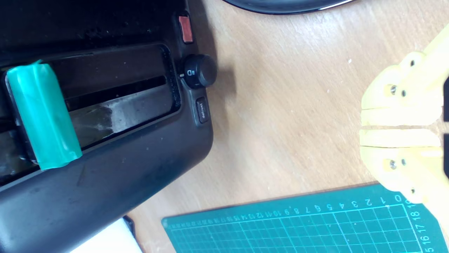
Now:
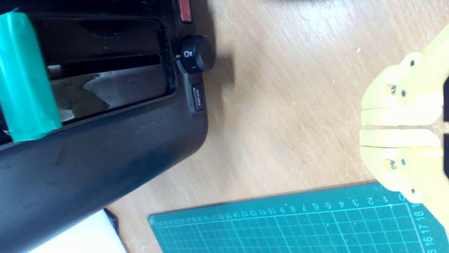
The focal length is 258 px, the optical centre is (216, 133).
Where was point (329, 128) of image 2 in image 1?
[327, 134]
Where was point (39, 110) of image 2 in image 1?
[61, 141]
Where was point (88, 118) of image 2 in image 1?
[103, 142]
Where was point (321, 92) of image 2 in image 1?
[318, 101]
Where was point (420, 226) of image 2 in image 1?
[417, 226]
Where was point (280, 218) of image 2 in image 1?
[284, 220]
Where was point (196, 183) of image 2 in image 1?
[205, 187]
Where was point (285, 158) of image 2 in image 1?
[287, 163]
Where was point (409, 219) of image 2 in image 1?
[406, 219]
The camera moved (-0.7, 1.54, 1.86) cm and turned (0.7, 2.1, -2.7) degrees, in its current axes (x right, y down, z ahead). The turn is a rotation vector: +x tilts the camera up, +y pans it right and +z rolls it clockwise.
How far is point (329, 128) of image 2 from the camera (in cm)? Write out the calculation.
Same point in image 1: (327, 134)
Lens distortion: small
Without the rotation = (327, 134) rotated by (-0.7, -2.1, 2.7) degrees = (316, 142)
Shift in y = 142 - 128 = 14 px
Pixels from centre = 142 - 133 = 9 px
Depth = (focal length * move down - pixels from centre * move ahead) / shift = (258 * 1.54 - 9 * 1.86) / 14 = (397.32 - 16.74) / 14 = 380.58 / 14 = 27.2 cm
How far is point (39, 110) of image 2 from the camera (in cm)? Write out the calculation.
Same point in image 1: (61, 141)
Lens distortion: small
Without the rotation = (61, 141) rotated by (-0.7, -2.1, 2.7) degrees = (48, 137)
Shift in y = 137 - 110 = 27 px
Pixels from centre = 137 - 133 = 4 px
Depth = (focal length * move down - pixels from centre * move ahead) / shift = (258 * 1.54 - 4 * 1.86) / 27 = (397.32 - 7.44) / 27 = 389.88 / 27 = 14.4 cm
